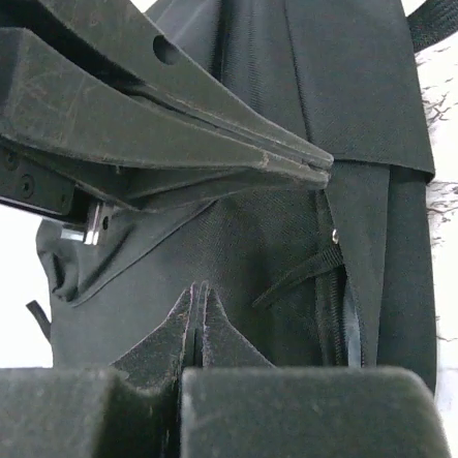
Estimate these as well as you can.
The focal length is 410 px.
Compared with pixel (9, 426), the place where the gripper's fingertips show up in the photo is higher.
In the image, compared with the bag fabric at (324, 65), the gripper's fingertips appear lower.
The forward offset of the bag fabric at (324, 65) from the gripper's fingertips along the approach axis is 12.5 cm.
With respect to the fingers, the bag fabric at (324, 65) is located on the right.
